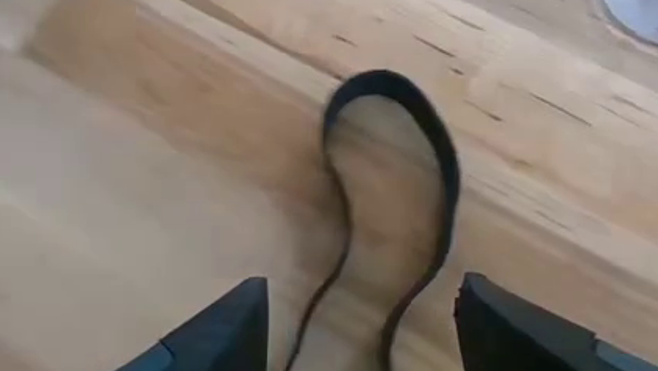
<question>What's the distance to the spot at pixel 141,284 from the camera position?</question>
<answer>0.151 meters.</answer>
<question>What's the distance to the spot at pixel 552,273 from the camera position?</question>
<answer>0.151 meters.</answer>
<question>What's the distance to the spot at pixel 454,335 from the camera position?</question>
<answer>0.146 meters.</answer>
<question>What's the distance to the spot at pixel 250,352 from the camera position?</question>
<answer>0.083 meters.</answer>
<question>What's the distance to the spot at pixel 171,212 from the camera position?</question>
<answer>0.156 meters.</answer>
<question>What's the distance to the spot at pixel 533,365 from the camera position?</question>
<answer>0.073 meters.</answer>
